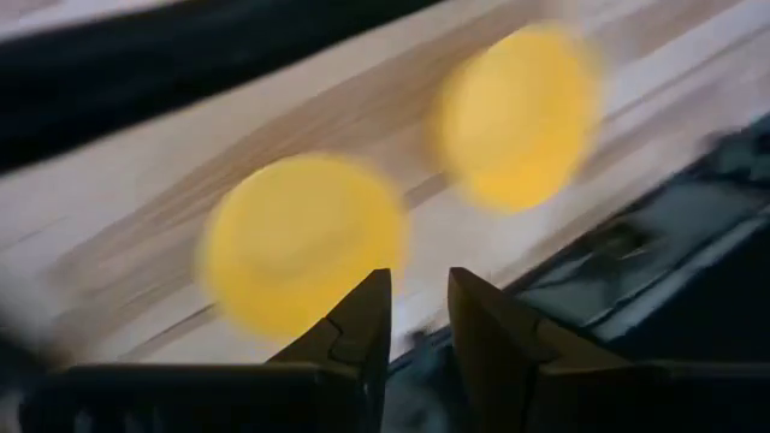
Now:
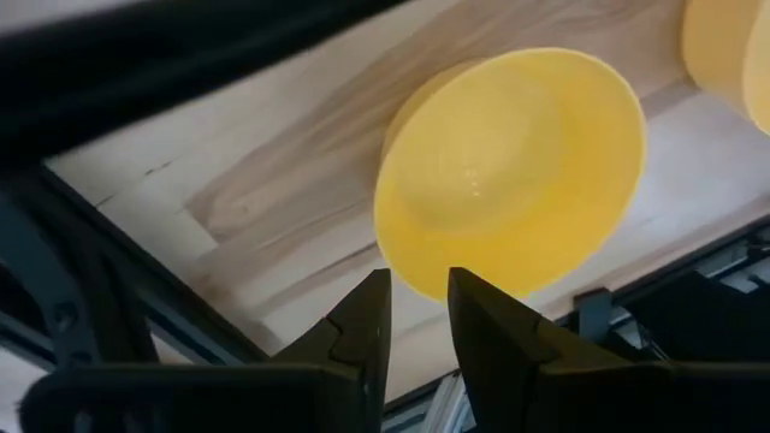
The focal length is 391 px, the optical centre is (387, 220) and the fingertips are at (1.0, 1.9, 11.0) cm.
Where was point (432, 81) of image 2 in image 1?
[255, 174]
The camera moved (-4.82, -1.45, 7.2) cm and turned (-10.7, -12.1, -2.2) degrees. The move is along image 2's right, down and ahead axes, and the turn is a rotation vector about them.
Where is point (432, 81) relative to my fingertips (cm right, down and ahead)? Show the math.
In image 1: (255, 174)
Lens distortion: small
Corrected for the turn = (255, 174) rotated by (10.7, 12.1, 2.2) degrees = (342, 98)
Disparity in x = 342 − 432 = -90 px
Pixels from centre = 342 − 387 = -45 px
Depth = (focal length × move right − pixels from centre × move ahead) ÷ disparity = (391 × (-4.82) − (-45) × 7.2) ÷ (-90) = (-1884.62 − (-324)) ÷ (-90) = -1560.62 ÷ (-90) = 17.3 cm
Right of the camera = (x − centre x) × depth ÷ focal length = (432 − 387) × 17.3 ÷ 391 = 2.0 cm
Down from the camera = (y − centre y) × depth ÷ focal length = (81 − 220) × 17.3 ÷ 391 = -6.2 cm
From the fingertips = (right, down, depth) − fingertips = (2.0, -6.2, 17.3) − (1.0, 1.9, 11.0) = (1.0, -8.1, 6.3) cm
Between the fingers? no
